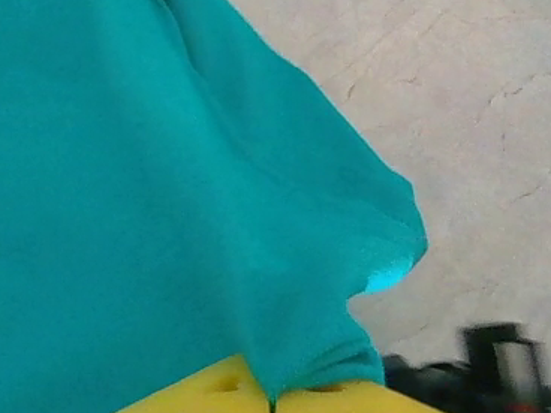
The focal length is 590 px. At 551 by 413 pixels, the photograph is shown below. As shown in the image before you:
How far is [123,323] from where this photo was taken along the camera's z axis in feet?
0.741

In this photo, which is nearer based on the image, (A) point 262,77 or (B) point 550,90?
(A) point 262,77

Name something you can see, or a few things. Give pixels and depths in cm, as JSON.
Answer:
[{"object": "t-shirt", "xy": [23, 103], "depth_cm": 23.4}]

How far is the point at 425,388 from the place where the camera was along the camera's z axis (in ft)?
0.609

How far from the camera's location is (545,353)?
14.95 inches

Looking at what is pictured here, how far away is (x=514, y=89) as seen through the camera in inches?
16.18

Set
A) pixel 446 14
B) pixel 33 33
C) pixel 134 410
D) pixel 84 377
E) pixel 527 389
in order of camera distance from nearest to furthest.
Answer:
1. pixel 134 410
2. pixel 527 389
3. pixel 84 377
4. pixel 33 33
5. pixel 446 14

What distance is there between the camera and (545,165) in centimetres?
41.1

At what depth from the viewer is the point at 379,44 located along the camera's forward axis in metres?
0.361

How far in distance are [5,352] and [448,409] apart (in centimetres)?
15.2

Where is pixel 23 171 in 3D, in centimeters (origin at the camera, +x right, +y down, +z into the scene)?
(-9.9, -1.4, 22.8)

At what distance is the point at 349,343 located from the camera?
3.35 inches

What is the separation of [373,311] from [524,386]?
0.479 feet

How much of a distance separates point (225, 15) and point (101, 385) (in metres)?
0.165

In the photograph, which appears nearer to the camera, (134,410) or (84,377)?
(134,410)

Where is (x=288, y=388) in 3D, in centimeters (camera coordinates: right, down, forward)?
(0.2, 2.4, 7.9)

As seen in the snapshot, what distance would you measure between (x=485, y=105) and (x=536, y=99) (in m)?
0.054

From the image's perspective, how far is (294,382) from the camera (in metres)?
0.080
